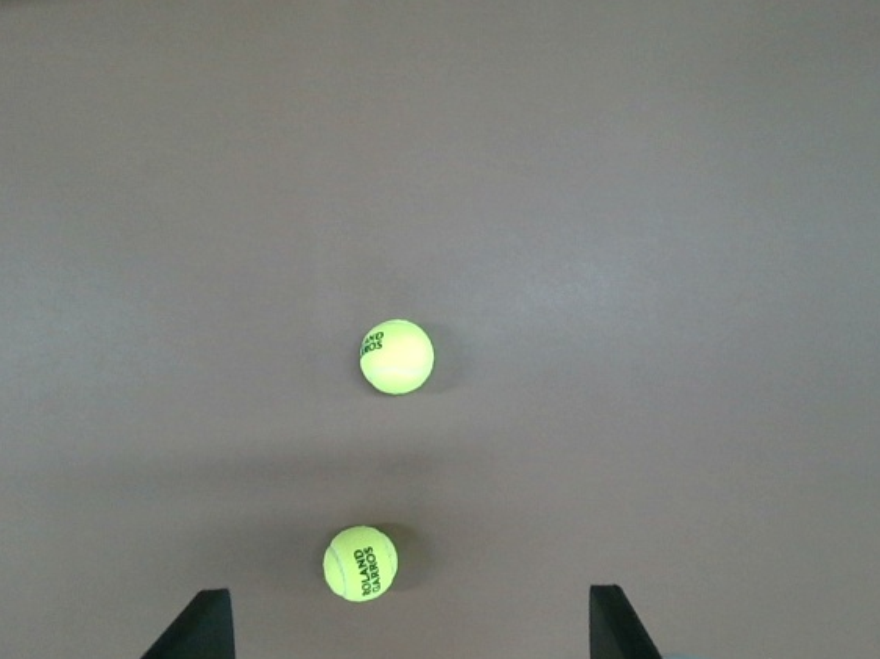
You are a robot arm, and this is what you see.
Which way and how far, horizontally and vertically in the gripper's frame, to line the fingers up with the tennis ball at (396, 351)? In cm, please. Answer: 3.3 centimetres left, 3.9 centimetres up
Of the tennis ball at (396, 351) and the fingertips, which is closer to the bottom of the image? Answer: the fingertips
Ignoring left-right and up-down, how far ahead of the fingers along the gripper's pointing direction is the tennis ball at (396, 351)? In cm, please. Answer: 37.5 centimetres
